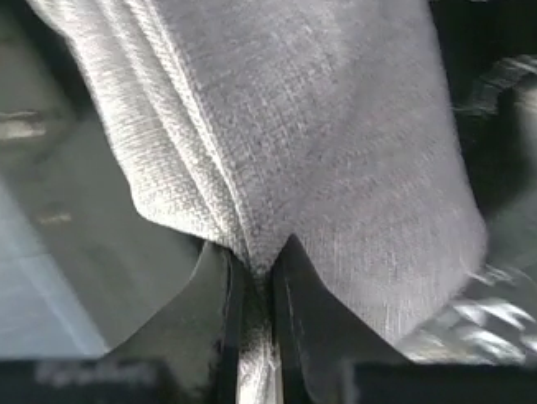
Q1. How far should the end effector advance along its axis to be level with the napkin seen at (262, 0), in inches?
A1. 1.0

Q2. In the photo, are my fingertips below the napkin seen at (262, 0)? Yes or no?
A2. yes

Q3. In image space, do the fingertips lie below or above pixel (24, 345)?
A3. above

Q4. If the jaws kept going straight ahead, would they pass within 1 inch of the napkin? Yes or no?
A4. no

